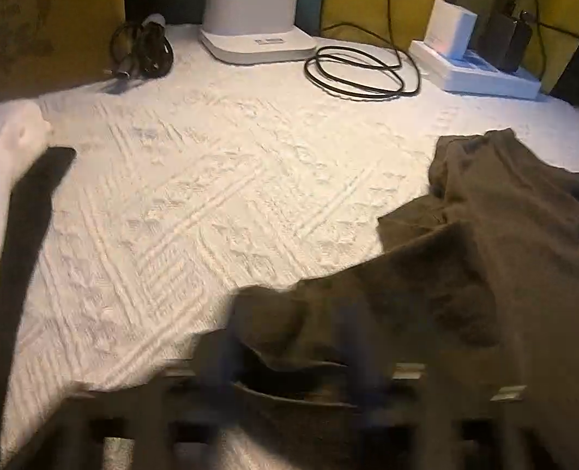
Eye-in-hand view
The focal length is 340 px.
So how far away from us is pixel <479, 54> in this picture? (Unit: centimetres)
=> Around 31.0 centimetres
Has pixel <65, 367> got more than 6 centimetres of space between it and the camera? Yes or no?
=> Yes
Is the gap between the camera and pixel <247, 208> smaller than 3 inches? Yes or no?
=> No
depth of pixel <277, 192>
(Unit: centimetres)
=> Around 16.9 centimetres
